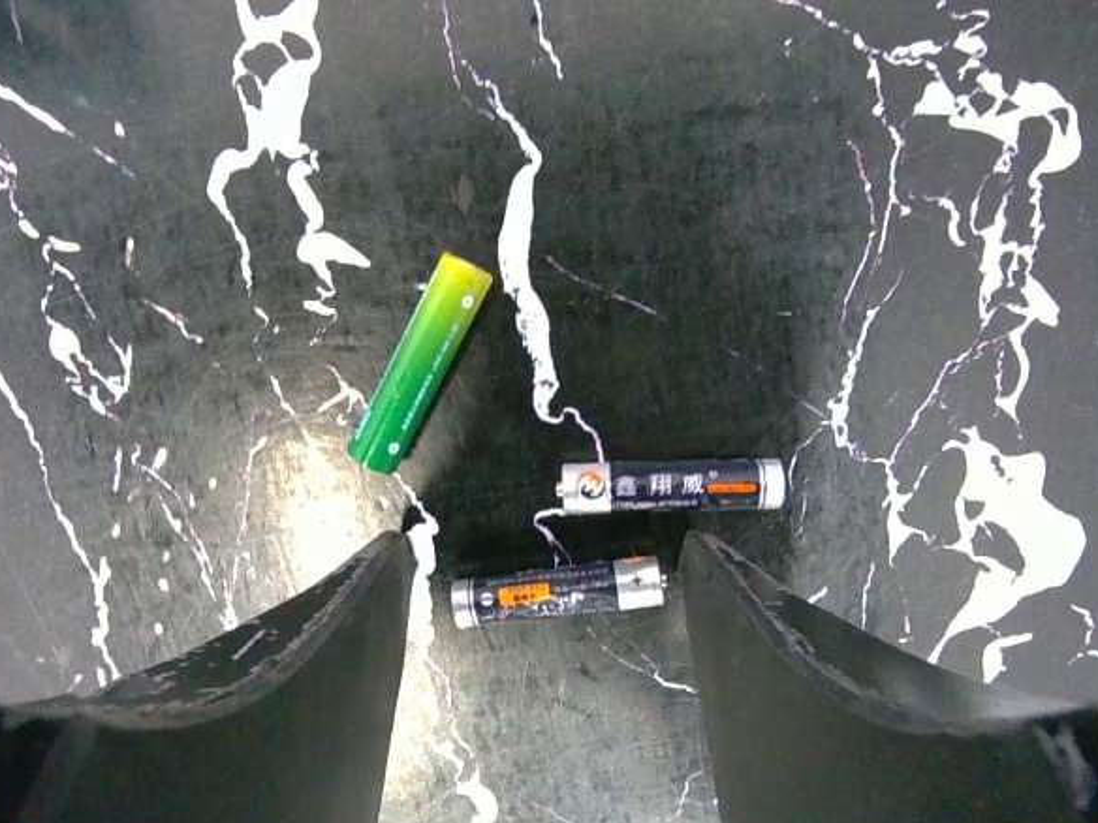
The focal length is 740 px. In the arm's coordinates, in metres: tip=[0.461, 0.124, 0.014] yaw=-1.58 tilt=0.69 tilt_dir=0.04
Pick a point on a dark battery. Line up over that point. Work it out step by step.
Dark battery: pixel (602, 587)
Spot straight below the gripper: (550, 549)
Offset right in the image ≈ 0.011 m
Offset up in the image ≈ -0.006 m
Image right, in the arm's axes = (cos(yaw), sin(yaw)) = (cos(-1.58), sin(-1.58)) = (-0.009, -1.000)
Image up, in the arm's axes = (-sin(yaw), cos(yaw)) = (1.000, -0.009)
Move = offset right × image right + offset up × image up = 0.011 × (-0.009, -1.000) + (-0.006) × (1.000, -0.009) = (-0.006, -0.011) m
New position = tip + move = (0.461, 0.124) + (-0.006, -0.011) = (0.455, 0.113) m
Length of the move = √((-0.006)² + (-0.011)²) = 0.013 m
Lined up before the move (within 0.02 m)? 0.013 < 0.02, so yes
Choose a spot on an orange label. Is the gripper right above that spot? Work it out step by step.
Orange label: pixel (516, 596)
Spot straight below the gripper: (550, 549)
Offset right in the image ≈ -0.007 m
Offset up in the image ≈ -0.008 m
Image right, in the arm's axes = (cos(yaw), sin(yaw)) = (cos(-1.58), sin(-1.58)) = (-0.009, -1.000)
Image up, in the arm's axes = (-sin(yaw), cos(yaw)) = (1.000, -0.009)
Move = offset right × image right + offset up × image up = -0.007 × (-0.009, -1.000) + (-0.008) × (1.000, -0.009) = (-0.008, 0.007) m
New position = tip + move = (0.461, 0.124) + (-0.008, 0.007) = (0.453, 0.131) m
Length of the move = √((-0.008)² + 0.007²) = 0.011 m
Lined up (within 0.02 m)? 0.011 < 0.02, so yes
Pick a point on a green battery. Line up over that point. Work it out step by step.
Green battery: pixel (444, 314)
Spot straight below the gripper: (550, 549)
Offset right in the image ≈ -0.017 m
Offset up in the image ≈ 0.048 m
Image right, in the arm's axes = (cos(yaw), sin(yaw)) = (cos(-1.58), sin(-1.58)) = (-0.009, -1.000)
Image up, in the arm's axes = (-sin(yaw), cos(yaw)) = (1.000, -0.009)
Move = offset right × image right + offset up × image up = -0.017 × (-0.009, -1.000) + 0.048 × (1.000, -0.009) = (0.048, 0.017) m
New position = tip + move = (0.461, 0.124) + (0.048, 0.017) = (0.509, 0.141) m
Length of the move = √(0.048² + 0.017²) = 0.051 m
Lined up before the move (within 0.02 m)? 0.051 ≥ 0.02, so no
